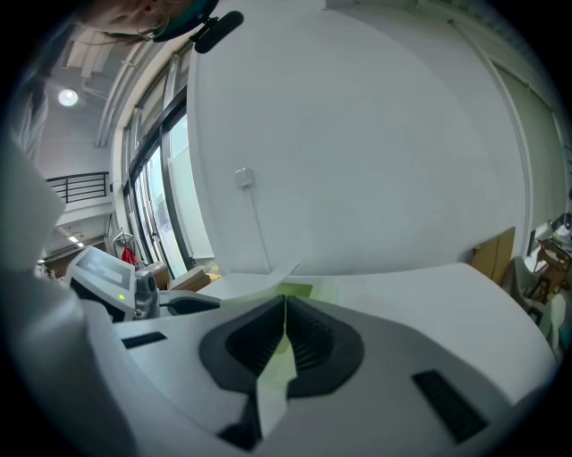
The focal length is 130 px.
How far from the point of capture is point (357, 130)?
0.427m

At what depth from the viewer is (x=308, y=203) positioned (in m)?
0.554

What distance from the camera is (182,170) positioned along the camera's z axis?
1.225 m

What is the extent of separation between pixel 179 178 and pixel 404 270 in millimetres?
2104

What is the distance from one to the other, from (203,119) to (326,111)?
749 mm

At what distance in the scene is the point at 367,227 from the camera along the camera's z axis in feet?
1.624

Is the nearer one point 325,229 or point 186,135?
point 325,229

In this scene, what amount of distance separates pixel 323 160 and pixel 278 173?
199 mm

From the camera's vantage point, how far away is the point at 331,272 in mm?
582

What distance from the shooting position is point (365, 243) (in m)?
0.509

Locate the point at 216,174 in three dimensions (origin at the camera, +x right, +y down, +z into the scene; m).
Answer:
(-0.398, -0.307, 0.673)

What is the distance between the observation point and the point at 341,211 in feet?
1.697

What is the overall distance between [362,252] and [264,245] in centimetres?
45.9

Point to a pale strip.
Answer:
(273, 383)

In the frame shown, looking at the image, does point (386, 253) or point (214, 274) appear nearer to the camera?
point (386, 253)

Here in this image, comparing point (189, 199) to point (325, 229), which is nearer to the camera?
point (325, 229)

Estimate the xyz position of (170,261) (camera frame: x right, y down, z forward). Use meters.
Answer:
(-1.833, 0.513, 1.676)

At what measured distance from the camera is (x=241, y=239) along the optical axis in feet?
2.330
